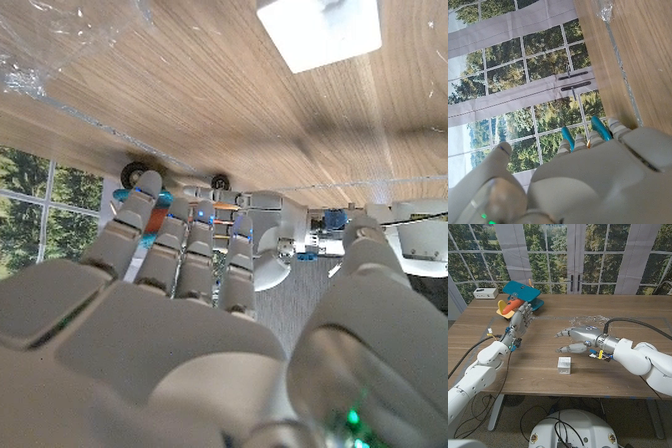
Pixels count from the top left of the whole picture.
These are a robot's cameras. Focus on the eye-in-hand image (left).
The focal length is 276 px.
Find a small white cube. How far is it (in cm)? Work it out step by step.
Pixel: (319, 29)
Edges: (270, 36), (380, 36)
Apparent size = 380 - 270 = 110 px
Physical size: about 6.0 cm
Depth = focal length * physical size / apparent size = 276 * 6.0 / 110 = 15.1 cm
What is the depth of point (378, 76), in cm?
26.1
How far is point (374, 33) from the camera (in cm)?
14.9
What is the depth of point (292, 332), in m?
2.023
